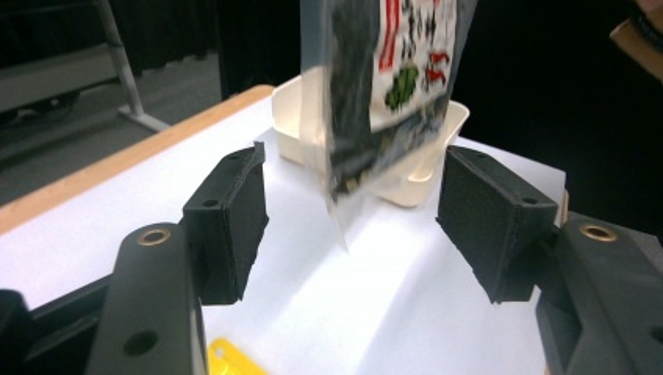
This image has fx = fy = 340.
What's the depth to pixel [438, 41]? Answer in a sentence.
The image puts pixel [438, 41] at a depth of 24.4 centimeters.
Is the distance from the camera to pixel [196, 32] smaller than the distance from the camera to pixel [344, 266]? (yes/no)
No
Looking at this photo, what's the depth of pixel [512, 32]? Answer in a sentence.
In camera coordinates, pixel [512, 32] has a depth of 81.8 centimeters.
